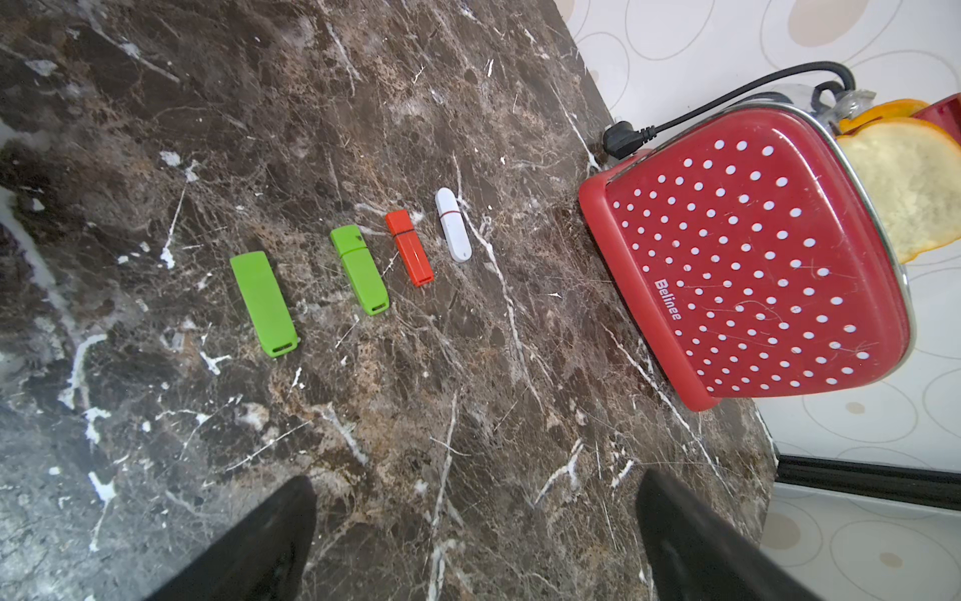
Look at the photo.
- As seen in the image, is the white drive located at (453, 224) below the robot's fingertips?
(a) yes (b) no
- (b)
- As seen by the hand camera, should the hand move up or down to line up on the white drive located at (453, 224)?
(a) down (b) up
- (b)
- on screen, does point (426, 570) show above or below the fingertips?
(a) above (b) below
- (b)
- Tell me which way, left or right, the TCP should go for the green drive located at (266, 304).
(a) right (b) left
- (b)
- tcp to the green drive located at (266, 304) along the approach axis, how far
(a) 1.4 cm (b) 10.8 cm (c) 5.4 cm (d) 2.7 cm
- (b)
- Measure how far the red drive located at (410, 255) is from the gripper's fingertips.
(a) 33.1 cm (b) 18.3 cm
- (b)
